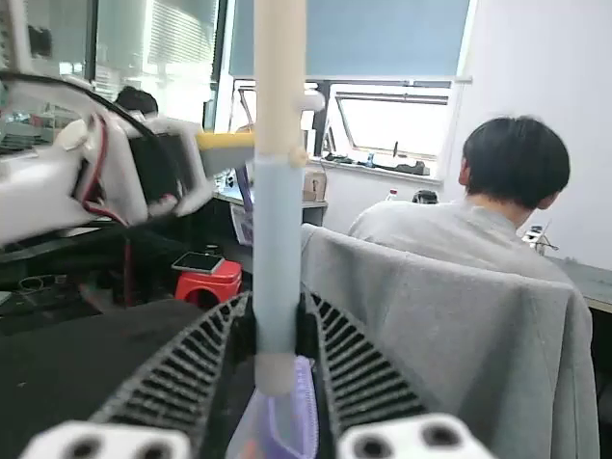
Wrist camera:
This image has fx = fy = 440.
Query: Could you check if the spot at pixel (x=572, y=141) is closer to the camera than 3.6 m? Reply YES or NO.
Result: YES
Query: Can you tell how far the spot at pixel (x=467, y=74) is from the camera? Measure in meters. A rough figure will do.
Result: around 2.42 m
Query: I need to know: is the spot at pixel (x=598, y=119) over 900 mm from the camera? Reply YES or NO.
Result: YES
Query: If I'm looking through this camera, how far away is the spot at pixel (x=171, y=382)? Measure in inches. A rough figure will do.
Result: around 4 in
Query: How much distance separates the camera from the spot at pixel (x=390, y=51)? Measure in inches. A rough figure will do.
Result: around 106 in
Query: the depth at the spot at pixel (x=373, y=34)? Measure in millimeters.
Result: around 2729 mm
